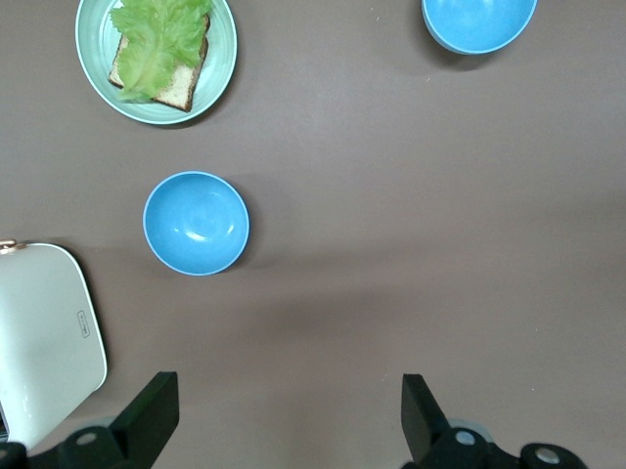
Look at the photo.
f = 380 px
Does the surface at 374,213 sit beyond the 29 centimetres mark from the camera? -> yes
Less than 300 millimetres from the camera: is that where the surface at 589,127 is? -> no
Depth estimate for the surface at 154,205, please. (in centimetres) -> ~48.2 centimetres
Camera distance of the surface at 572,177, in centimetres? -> ~52.4 centimetres
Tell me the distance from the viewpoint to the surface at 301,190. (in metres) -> ~0.526 metres
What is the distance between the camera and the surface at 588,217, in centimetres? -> ~53.4 centimetres
